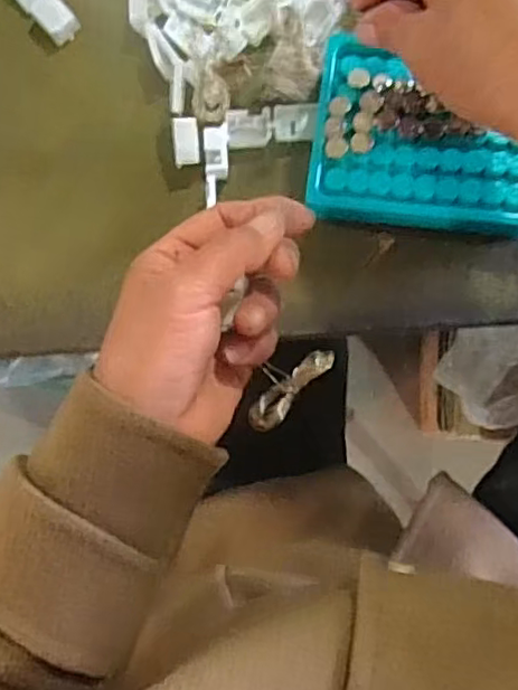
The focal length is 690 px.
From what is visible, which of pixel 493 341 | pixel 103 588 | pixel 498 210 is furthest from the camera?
pixel 493 341

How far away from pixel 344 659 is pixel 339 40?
0.299m

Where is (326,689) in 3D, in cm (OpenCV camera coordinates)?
(2.2, 11.6, 23.2)

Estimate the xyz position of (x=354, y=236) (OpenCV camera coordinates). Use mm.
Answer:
(52, -59, 380)

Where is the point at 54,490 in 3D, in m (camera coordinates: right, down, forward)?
(-0.081, 0.058, 0.268)

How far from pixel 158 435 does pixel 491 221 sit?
0.672 ft

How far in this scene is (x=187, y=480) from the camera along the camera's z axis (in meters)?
0.286

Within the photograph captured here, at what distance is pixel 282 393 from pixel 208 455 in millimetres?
60

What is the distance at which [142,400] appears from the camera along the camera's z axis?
0.880 ft

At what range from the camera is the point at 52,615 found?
26.2cm

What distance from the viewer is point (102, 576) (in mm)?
273

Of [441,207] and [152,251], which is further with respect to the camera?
[441,207]

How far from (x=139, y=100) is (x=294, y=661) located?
30.7 centimetres

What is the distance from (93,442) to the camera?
0.873 feet

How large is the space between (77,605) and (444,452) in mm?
825

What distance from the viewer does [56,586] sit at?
263 millimetres

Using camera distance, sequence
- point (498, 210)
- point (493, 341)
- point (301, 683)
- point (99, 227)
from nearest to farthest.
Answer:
point (301, 683) < point (498, 210) < point (99, 227) < point (493, 341)

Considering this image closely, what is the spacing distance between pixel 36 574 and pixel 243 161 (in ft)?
0.796

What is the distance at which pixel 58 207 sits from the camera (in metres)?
0.394

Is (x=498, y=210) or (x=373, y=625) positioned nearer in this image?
(x=373, y=625)

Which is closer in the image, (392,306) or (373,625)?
(373,625)

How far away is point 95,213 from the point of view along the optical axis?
0.392m

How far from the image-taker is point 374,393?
1048mm
